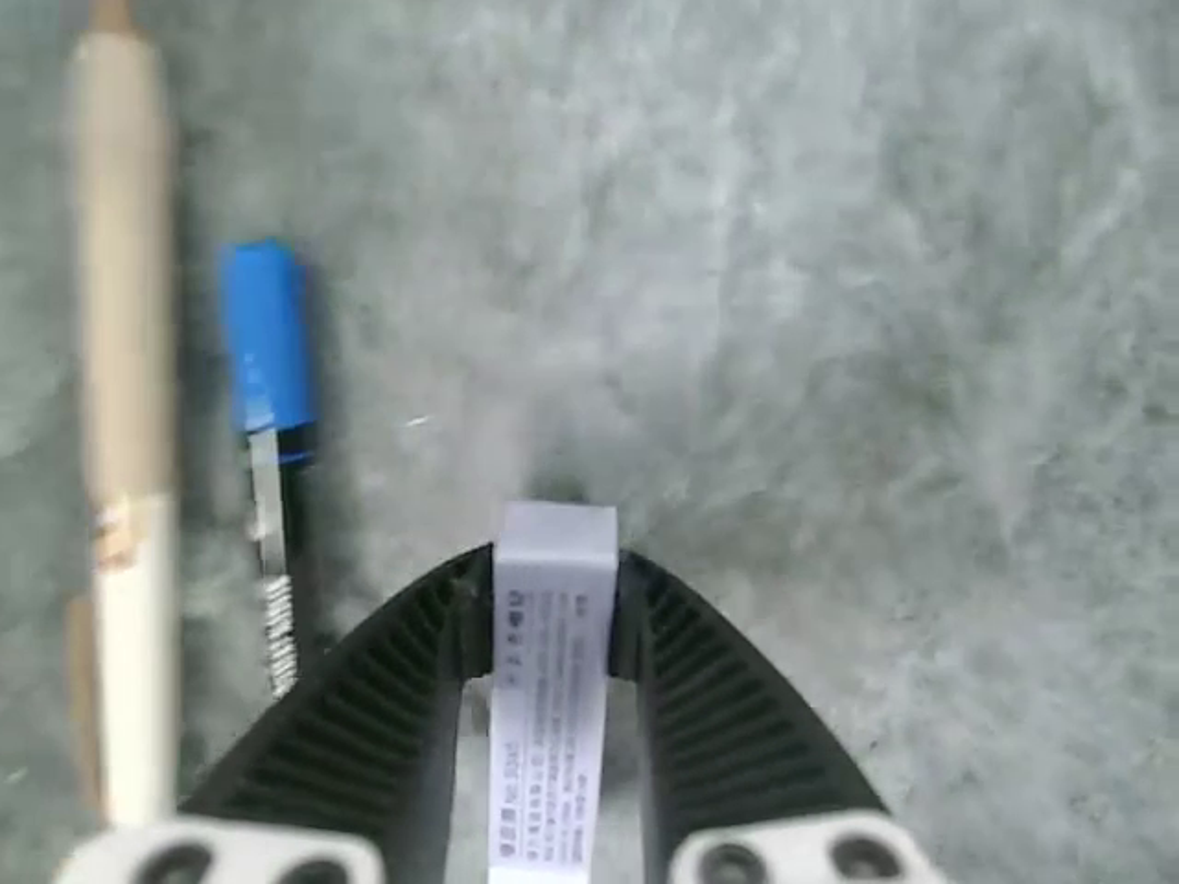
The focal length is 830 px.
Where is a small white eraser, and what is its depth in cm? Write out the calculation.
Position in the image: (548, 709)
Edges: (492, 692), (604, 696)
Apparent size = √((604 - 492)² + (696 - 692)²) = 112 px
Real size ≈ 1.6 cm
Depth = focal length × real size / apparent size = 830 × 1.6 / 112 = 11.9 cm
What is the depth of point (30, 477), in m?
0.134
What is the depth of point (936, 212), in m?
0.116
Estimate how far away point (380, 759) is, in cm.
8.9
